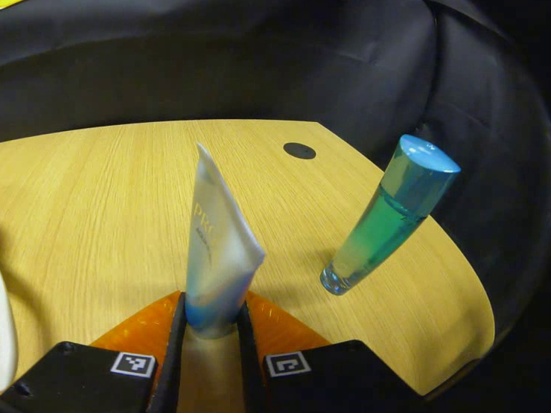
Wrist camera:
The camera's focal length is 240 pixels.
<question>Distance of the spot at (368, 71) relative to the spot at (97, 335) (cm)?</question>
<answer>Roughly 64.3 cm.</answer>
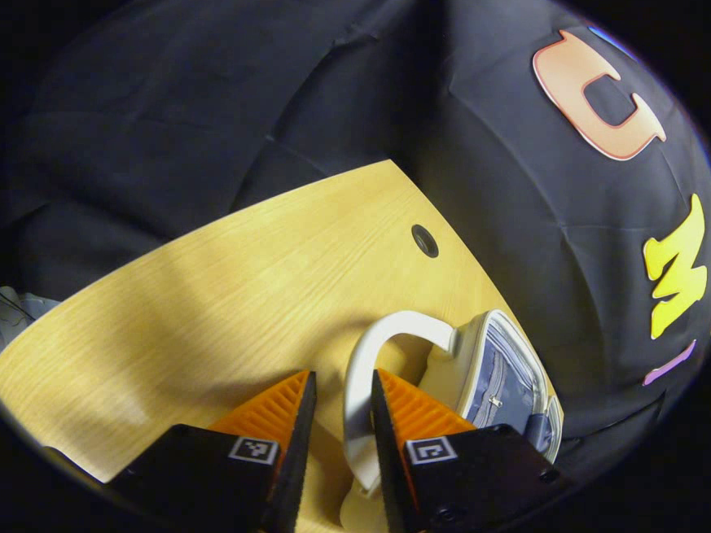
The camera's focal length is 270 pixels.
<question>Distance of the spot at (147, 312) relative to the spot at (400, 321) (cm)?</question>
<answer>Roughly 13.0 cm.</answer>
